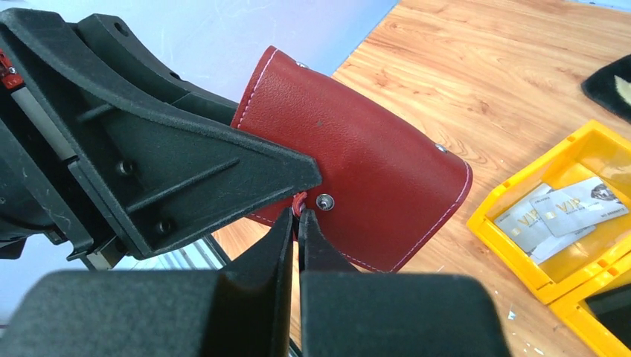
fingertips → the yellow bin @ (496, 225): 13.1 inches
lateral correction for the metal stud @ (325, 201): 0.5 inches to the right
